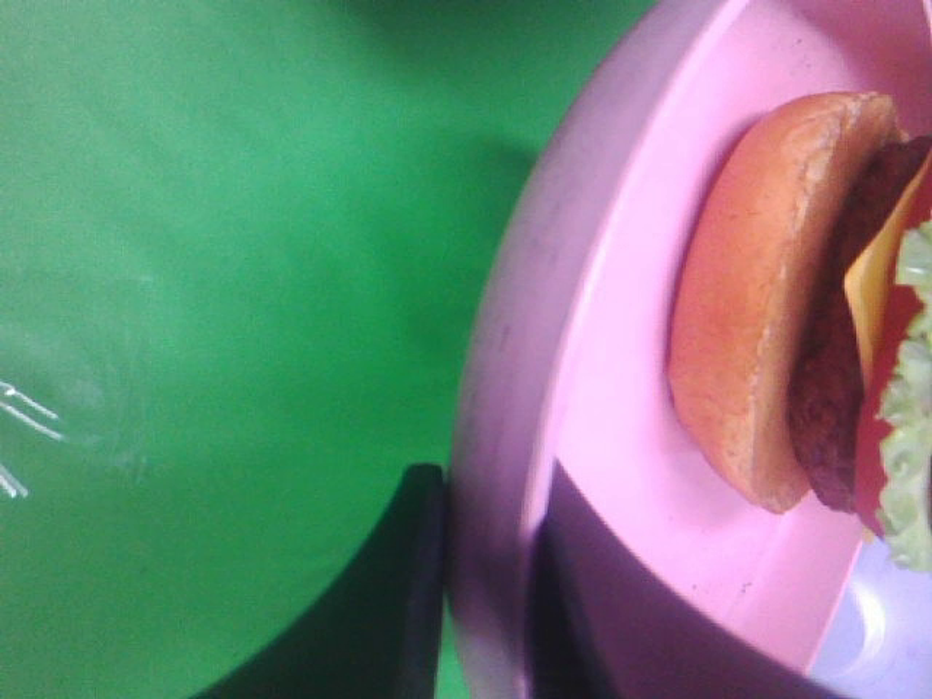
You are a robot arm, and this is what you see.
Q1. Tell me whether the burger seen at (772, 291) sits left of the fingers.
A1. no

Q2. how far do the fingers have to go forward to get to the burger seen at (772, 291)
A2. Looks like 2.9 cm.

